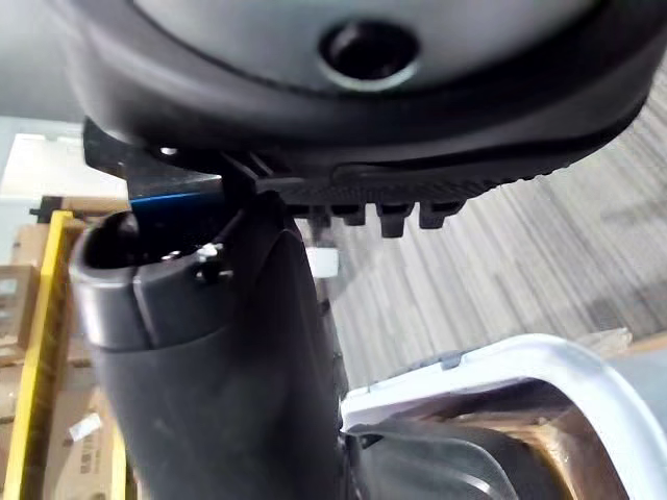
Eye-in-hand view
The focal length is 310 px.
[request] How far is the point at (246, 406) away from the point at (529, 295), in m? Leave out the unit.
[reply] 0.792
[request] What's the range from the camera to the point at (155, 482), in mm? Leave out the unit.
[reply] 62
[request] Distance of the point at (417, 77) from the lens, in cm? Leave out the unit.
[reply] 5.0
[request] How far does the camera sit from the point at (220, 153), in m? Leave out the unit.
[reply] 0.062
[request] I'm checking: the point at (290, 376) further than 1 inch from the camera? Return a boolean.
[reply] true
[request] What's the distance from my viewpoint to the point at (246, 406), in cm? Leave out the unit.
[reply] 5.9
